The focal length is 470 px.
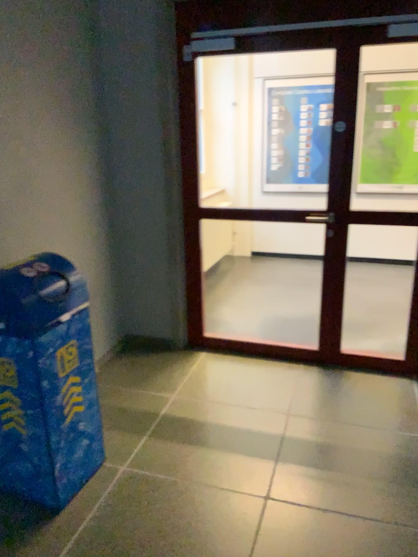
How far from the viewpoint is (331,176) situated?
2.97m

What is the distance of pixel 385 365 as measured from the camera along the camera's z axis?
3145 millimetres

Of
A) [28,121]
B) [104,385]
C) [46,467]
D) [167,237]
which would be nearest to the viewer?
[46,467]

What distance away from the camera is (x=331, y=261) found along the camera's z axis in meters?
3.10

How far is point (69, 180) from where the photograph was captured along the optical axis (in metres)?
2.84

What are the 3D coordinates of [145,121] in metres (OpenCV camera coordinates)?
(-0.43, -1.03, 3.21)

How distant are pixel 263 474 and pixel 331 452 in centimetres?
40

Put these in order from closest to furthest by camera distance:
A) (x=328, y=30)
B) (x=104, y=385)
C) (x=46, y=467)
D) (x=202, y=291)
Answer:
(x=46, y=467) → (x=328, y=30) → (x=104, y=385) → (x=202, y=291)

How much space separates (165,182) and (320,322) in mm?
1445

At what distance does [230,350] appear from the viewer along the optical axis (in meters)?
3.50

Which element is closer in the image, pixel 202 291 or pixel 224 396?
pixel 224 396

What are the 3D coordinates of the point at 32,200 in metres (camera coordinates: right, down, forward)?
(-0.95, -0.39, 2.54)

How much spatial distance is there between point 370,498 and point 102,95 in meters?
2.83

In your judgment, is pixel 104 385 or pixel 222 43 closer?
pixel 222 43

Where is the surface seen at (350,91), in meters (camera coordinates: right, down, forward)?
(0.84, -1.07, 2.78)

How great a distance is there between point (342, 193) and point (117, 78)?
166cm

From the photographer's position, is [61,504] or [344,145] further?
[344,145]

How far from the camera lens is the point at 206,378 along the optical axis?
10.4 ft

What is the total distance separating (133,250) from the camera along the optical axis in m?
3.51

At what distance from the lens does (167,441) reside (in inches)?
99.6

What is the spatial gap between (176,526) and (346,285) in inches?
131

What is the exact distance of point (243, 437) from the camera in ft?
8.38

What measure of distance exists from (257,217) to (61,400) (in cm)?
188
